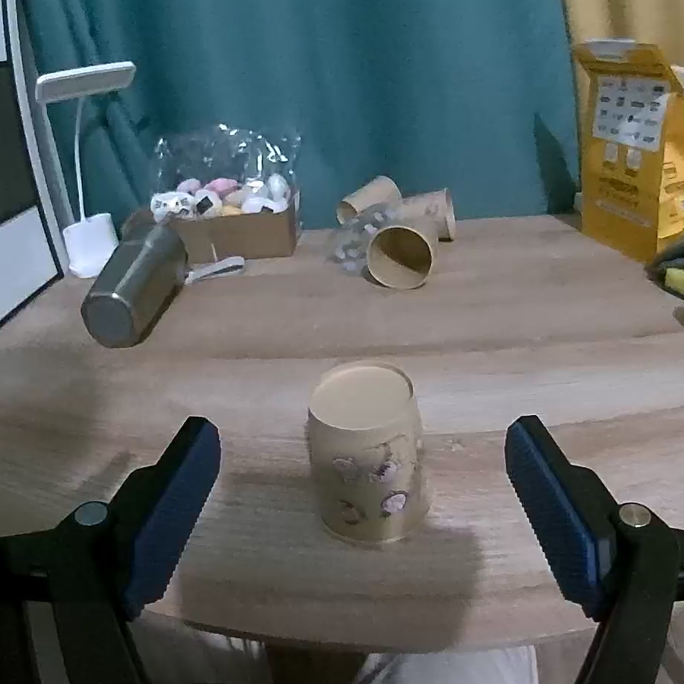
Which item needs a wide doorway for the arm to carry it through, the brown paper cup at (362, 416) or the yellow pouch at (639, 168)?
the yellow pouch

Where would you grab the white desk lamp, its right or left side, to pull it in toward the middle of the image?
right

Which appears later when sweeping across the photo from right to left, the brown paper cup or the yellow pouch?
the brown paper cup

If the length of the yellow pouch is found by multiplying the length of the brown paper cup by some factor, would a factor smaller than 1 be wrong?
yes

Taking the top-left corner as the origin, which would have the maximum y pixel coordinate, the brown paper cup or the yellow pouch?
the brown paper cup

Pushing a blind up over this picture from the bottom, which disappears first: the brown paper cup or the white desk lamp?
the brown paper cup

